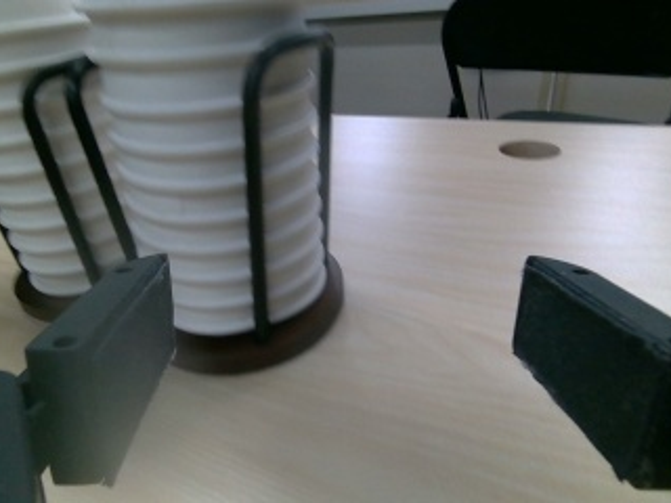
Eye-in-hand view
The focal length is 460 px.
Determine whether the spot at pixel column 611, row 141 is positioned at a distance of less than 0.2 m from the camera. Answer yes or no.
No

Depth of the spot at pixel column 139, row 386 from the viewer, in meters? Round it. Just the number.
0.08

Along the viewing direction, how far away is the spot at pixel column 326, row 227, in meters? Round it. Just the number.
0.23

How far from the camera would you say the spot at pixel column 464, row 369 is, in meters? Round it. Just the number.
0.19

